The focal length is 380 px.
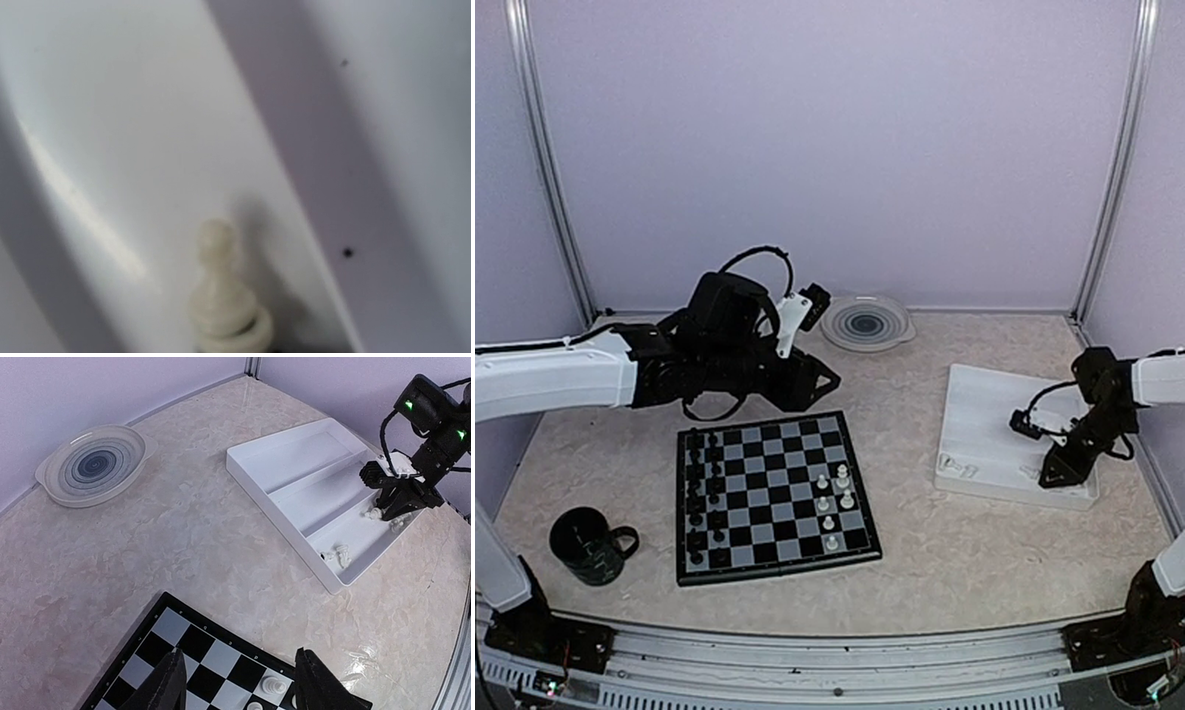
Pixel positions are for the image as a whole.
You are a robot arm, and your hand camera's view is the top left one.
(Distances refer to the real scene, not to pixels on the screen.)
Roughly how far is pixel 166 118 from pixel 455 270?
0.080m

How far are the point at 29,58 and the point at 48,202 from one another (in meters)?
0.037

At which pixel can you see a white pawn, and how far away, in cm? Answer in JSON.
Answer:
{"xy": [220, 294], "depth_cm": 8.5}

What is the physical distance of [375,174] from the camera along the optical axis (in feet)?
0.269

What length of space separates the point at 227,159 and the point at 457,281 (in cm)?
6.6

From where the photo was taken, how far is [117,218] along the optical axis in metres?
0.089

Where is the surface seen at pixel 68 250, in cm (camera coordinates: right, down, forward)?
(-4.2, 1.9, 9.2)

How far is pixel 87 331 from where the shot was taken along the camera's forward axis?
3.74 inches

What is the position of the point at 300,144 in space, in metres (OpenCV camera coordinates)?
(0.015, -0.007, 0.082)

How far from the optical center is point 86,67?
0.083 m

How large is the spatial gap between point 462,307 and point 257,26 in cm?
8.6

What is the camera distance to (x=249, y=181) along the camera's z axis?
3.33 inches

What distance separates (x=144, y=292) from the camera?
0.092 metres

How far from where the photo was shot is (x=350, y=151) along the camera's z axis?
0.268 feet

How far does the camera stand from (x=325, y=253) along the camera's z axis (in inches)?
3.35
